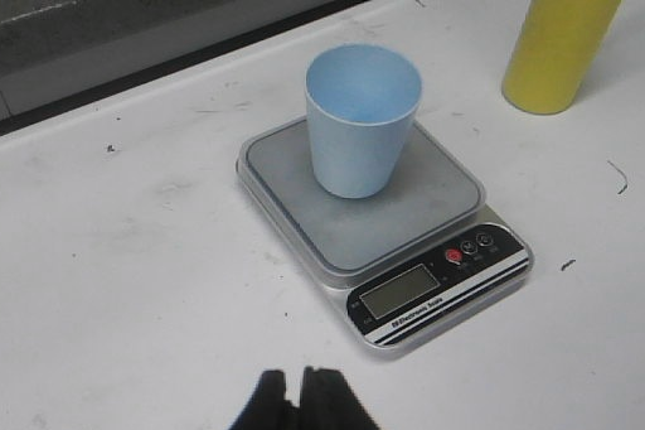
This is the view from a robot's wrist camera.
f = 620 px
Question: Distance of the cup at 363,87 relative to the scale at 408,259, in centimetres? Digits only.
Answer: 12.2

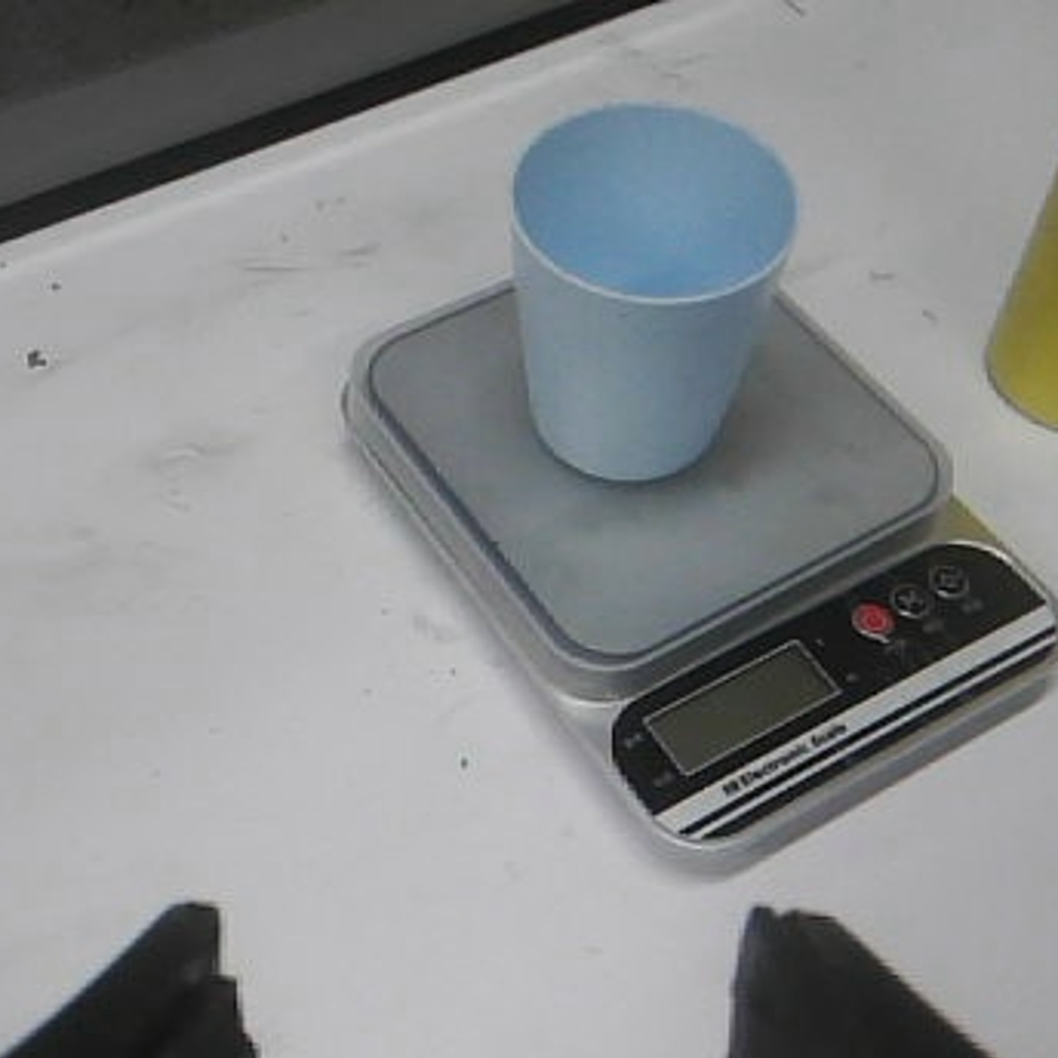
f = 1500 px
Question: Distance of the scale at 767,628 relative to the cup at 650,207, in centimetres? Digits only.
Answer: 12.3

